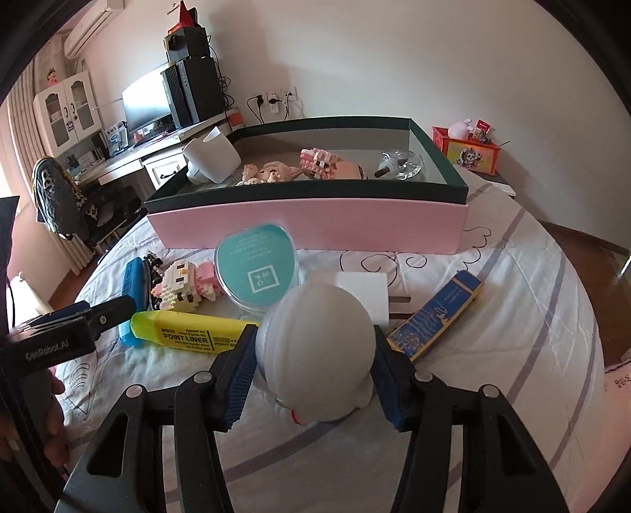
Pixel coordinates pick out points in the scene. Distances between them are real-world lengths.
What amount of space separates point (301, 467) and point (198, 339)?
9.0 cm

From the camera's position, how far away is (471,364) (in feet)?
0.341

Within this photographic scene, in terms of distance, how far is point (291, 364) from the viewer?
0.081m

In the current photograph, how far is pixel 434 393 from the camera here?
63 millimetres

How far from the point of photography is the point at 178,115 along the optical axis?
2.891ft

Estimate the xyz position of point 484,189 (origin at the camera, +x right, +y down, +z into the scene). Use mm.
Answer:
(208, -97, 224)

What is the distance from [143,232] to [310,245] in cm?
22.1

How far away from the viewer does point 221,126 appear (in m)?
1.039

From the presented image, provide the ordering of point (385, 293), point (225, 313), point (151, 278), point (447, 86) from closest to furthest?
point (385, 293) → point (225, 313) → point (151, 278) → point (447, 86)

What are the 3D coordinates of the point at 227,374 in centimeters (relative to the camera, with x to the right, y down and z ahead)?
(-2.9, 3.6, 7.5)

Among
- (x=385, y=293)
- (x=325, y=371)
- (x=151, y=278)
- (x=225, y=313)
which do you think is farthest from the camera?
(x=151, y=278)

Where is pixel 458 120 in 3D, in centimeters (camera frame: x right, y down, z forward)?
(76.7, -78.0, 90.9)

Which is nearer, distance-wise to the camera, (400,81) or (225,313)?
(225,313)

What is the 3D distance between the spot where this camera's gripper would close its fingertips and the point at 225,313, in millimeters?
63

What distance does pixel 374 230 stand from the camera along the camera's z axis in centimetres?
16.5

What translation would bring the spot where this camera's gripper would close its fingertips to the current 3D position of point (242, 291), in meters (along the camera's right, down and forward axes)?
(-0.039, -0.025, 0.001)

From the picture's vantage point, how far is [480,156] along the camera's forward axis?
84.3cm

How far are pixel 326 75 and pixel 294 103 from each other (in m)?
0.242

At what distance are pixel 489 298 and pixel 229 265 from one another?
170 mm

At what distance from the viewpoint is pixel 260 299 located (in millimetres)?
126

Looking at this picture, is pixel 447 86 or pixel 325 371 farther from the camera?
pixel 447 86

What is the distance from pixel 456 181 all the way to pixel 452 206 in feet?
0.084

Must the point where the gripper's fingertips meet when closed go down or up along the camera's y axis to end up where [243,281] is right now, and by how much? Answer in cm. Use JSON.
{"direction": "up", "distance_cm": 3.0}

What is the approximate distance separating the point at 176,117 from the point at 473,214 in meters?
1.286

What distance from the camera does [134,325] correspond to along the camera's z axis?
5.15 inches

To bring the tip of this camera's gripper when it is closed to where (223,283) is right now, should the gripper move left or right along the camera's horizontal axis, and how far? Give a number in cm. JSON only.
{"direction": "left", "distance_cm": 5.2}

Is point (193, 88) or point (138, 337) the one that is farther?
point (193, 88)
